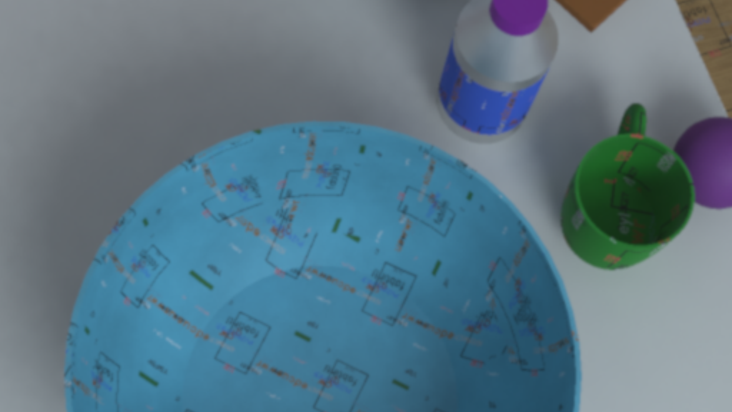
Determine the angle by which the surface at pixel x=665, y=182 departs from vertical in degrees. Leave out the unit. 4
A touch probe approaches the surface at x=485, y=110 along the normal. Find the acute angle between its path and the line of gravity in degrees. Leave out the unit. 90
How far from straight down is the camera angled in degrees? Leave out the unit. 20
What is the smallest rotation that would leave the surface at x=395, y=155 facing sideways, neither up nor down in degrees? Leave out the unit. 4
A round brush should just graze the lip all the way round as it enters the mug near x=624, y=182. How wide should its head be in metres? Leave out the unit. 0.066
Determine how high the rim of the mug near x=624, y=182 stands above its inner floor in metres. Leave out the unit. 0.057
